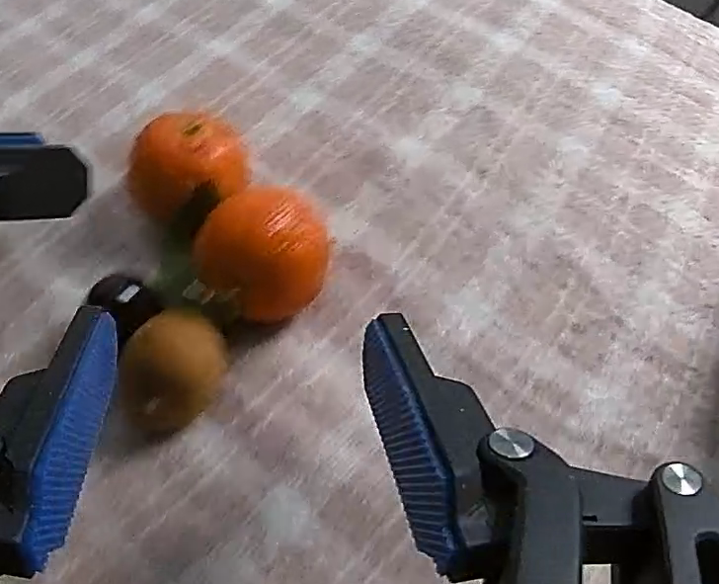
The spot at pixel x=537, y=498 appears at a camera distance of 8 cm.
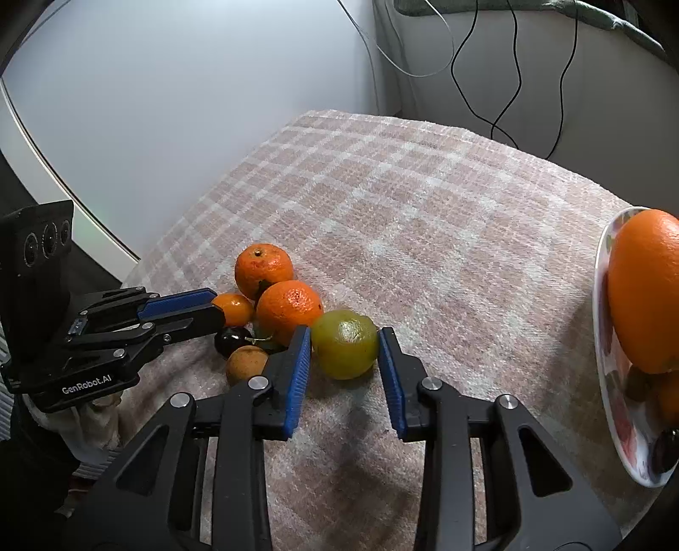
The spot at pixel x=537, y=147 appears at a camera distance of 36 cm.
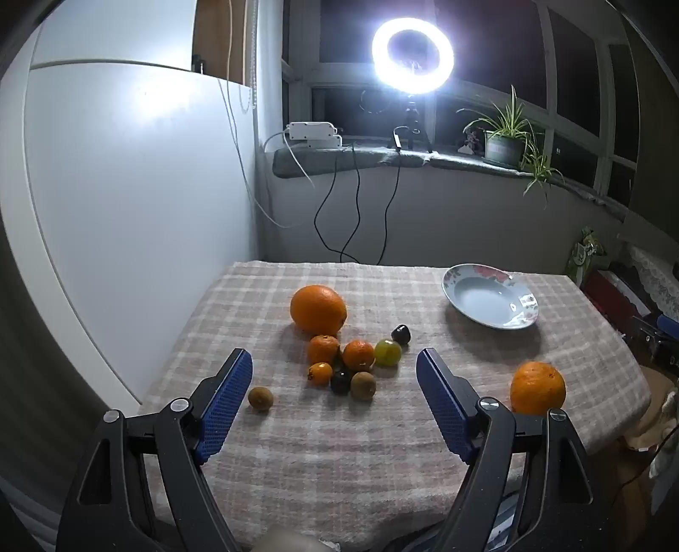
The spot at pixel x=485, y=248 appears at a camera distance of 76 cm.
